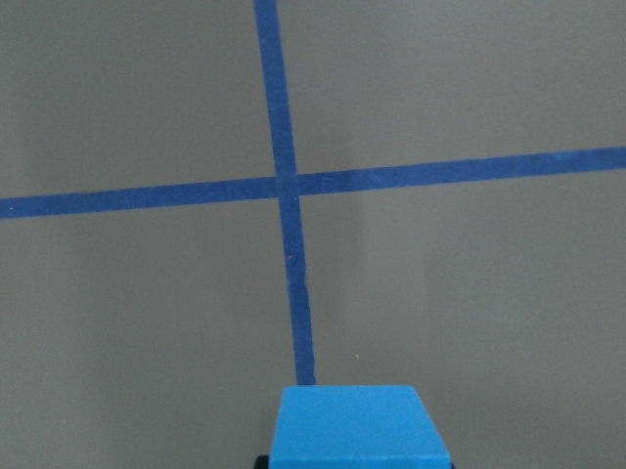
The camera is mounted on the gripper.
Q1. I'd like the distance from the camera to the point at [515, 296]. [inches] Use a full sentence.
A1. The depth of the point at [515, 296] is 8 inches.

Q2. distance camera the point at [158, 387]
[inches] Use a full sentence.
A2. Seen from the camera, the point at [158, 387] lies at a depth of 9 inches.

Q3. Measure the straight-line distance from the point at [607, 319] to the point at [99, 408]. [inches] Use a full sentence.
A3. The distance of the point at [607, 319] from the point at [99, 408] is about 10 inches.

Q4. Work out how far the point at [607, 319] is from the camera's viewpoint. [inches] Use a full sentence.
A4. In this image, the depth of the point at [607, 319] is roughly 8 inches.

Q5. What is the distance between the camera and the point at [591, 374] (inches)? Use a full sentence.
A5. Along the camera's viewing axis, the point at [591, 374] is 9 inches out.

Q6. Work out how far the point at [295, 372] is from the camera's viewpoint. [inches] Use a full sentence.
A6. The point at [295, 372] appears at a camera distance of 9 inches.

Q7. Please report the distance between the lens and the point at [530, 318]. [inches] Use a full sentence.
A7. The distance from the camera to the point at [530, 318] comes out to 9 inches.

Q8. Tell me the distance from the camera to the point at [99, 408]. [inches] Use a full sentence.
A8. As far as I can tell, the point at [99, 408] is 9 inches from the camera.

